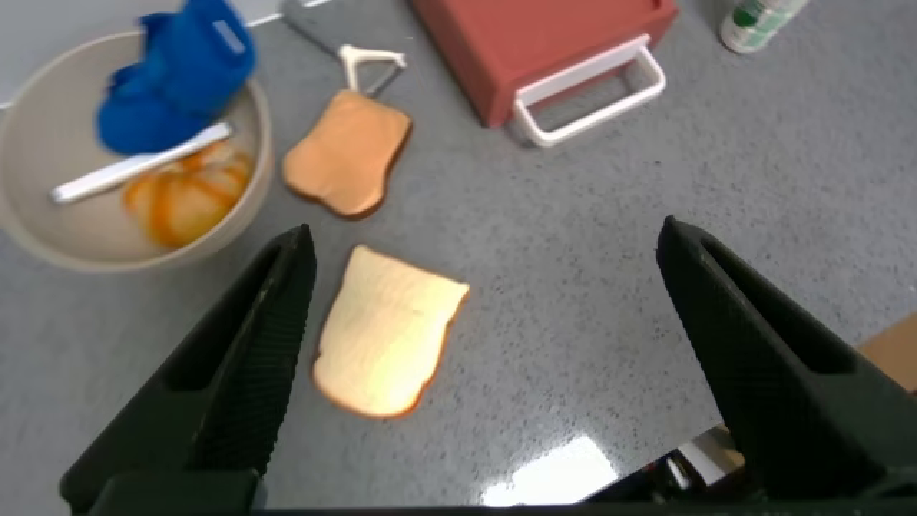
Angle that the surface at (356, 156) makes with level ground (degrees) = 2
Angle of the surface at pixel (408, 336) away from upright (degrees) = 89
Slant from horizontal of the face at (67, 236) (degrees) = 73
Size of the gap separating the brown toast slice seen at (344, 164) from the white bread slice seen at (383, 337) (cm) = 2.7
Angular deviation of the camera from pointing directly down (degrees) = 15
